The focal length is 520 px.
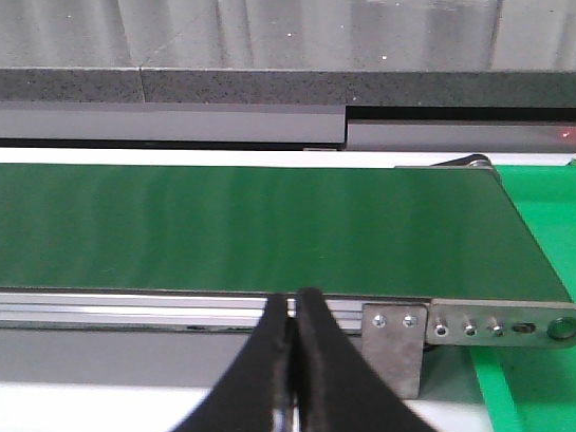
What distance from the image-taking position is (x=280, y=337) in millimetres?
92

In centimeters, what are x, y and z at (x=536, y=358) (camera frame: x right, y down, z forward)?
(15.3, 8.7, 32.7)

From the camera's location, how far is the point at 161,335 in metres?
0.353

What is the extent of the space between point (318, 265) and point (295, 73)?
0.304m

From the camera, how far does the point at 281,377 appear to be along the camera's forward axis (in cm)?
8.1

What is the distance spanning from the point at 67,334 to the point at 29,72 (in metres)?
0.337

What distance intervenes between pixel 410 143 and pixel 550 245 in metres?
0.213

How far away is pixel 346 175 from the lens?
394 millimetres

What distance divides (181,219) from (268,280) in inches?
3.50

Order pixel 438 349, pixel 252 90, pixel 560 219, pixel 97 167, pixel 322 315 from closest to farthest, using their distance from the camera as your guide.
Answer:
pixel 322 315 → pixel 438 349 → pixel 97 167 → pixel 560 219 → pixel 252 90

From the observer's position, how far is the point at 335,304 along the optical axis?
0.915 feet

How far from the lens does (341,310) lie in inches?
11.02

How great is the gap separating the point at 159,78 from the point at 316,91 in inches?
6.70

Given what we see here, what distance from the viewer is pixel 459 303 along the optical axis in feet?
0.882

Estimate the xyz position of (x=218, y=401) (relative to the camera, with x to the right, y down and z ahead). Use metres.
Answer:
(-0.010, 0.026, 0.075)

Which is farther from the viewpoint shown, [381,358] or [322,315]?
[381,358]

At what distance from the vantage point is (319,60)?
57.5cm

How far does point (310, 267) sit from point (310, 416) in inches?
8.64

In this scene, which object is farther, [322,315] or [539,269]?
[539,269]

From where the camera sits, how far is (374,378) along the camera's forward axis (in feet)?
0.263

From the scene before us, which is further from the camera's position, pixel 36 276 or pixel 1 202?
pixel 1 202

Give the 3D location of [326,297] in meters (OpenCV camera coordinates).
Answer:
(0.020, 0.043, 0.278)

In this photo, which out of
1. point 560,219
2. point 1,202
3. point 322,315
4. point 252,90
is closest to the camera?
point 322,315
